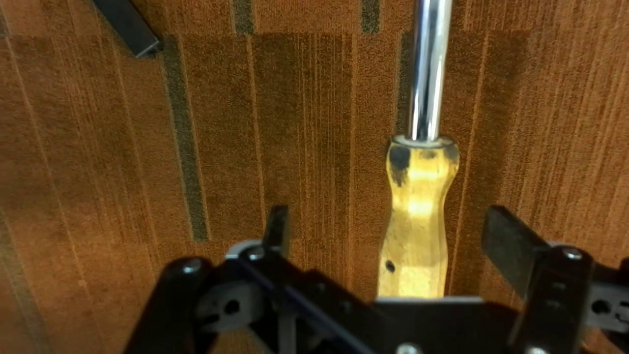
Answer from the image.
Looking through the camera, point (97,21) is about thirty-five inches away.
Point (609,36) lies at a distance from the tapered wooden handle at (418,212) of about forty-five inches.
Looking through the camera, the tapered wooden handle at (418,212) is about six inches away.
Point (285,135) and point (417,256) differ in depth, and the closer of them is point (417,256).
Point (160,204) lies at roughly forty-three inches from the camera.
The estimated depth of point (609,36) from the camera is thirty-seven inches.
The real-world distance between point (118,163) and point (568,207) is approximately fifty-four inches.
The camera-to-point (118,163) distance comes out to forty-one inches.
